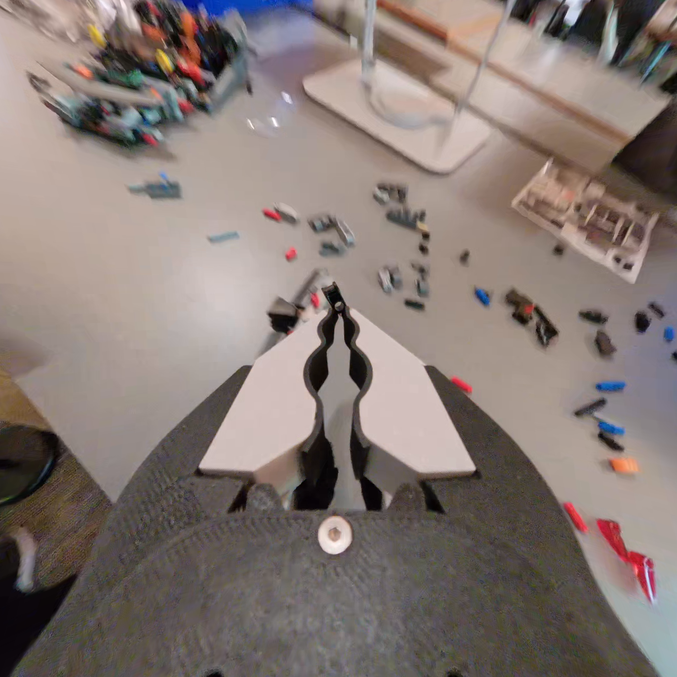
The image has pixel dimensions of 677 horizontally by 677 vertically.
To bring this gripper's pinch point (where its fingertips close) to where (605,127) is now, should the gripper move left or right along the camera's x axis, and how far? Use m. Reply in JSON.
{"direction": "right", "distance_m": 1.083}

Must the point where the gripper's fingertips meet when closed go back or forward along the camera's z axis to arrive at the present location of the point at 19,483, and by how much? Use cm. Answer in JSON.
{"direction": "forward", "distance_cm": 73.6}

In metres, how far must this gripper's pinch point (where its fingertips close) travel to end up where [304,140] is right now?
0.26

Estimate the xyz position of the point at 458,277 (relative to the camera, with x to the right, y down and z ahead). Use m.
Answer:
(0.108, -0.055, 0.257)

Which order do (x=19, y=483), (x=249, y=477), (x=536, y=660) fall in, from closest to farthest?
(x=536, y=660) < (x=249, y=477) < (x=19, y=483)

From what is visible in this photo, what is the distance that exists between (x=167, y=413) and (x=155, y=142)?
257 millimetres

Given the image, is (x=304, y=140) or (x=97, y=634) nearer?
(x=97, y=634)

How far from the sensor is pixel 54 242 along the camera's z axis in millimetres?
202

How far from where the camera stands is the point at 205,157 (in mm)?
271

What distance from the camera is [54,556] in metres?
0.85

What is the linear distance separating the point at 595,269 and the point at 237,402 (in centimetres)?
37.4

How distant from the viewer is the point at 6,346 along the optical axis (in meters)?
0.17

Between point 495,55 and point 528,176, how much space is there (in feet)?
5.03

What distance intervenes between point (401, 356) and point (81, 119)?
35.2 centimetres

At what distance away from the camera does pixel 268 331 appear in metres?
0.20

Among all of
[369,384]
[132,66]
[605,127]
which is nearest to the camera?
[369,384]

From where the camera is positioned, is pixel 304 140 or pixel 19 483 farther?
pixel 19 483

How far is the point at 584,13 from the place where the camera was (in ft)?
7.12

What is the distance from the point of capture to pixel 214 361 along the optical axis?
0.601ft

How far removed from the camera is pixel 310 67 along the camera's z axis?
39.6cm

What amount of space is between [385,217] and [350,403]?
0.617 feet

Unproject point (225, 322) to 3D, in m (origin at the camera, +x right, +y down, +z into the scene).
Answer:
(-0.078, -0.011, 0.197)

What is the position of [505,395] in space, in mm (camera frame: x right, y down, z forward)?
(123, 42, 208)

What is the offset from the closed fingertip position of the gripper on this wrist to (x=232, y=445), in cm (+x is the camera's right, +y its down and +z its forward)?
(-2.6, 4.1, -8.4)

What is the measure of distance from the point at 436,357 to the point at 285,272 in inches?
5.28

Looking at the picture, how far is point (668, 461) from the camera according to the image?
20.5 cm
